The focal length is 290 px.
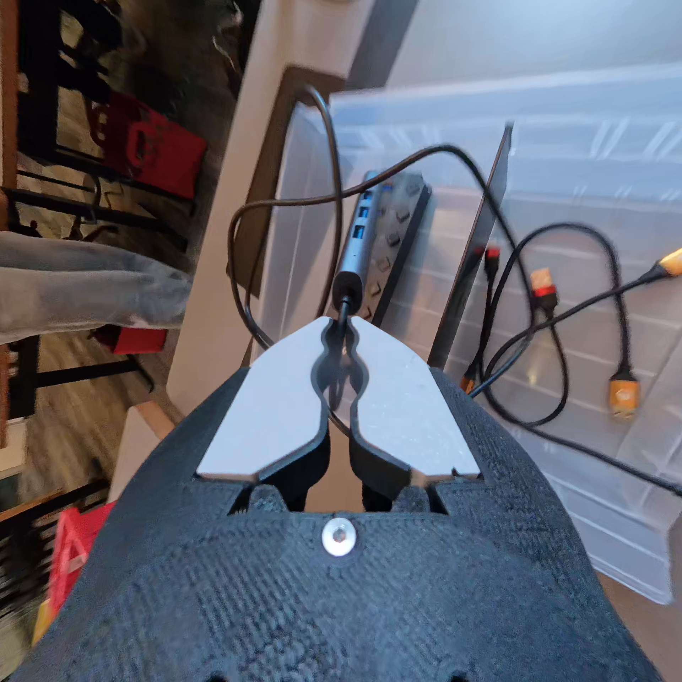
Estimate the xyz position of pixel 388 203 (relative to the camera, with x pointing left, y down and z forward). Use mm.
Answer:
(-41, -120, 250)

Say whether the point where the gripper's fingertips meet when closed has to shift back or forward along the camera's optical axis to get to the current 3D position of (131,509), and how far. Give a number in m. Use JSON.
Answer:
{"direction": "back", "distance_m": 0.087}

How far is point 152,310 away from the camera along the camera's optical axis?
114.8cm

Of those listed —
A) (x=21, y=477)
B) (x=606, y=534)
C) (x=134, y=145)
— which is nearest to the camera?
(x=606, y=534)

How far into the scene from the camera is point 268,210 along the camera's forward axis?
35.7cm

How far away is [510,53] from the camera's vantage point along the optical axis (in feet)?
0.711

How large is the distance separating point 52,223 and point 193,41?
2.262 meters

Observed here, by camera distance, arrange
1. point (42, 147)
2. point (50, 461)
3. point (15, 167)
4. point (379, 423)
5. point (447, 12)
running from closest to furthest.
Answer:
point (379, 423) < point (447, 12) < point (15, 167) < point (42, 147) < point (50, 461)

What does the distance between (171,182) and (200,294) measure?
52.98 inches

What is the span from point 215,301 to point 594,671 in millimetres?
462

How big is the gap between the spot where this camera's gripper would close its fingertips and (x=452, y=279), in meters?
0.158

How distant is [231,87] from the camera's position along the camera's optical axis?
4.287ft

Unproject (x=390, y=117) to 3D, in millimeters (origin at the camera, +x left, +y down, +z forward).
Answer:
(-32, -143, 184)

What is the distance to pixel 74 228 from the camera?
6.599 feet

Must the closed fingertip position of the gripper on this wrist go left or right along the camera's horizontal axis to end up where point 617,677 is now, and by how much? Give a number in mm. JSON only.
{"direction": "right", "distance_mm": 37}

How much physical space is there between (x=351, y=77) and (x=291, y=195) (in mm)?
161

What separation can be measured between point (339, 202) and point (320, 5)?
276mm

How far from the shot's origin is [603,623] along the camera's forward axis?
0.044m

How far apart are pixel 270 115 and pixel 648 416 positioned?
459 millimetres

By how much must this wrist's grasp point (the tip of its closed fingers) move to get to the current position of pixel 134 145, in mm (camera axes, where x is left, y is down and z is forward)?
(909, -851, 1113)

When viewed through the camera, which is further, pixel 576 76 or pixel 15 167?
pixel 15 167

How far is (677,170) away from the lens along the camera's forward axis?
158 millimetres

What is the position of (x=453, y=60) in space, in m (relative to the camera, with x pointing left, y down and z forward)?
(-0.093, -0.232, 0.236)

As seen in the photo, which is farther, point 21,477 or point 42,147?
point 21,477

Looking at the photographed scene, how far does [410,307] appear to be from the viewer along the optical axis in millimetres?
279

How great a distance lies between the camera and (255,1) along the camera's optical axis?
1094 millimetres
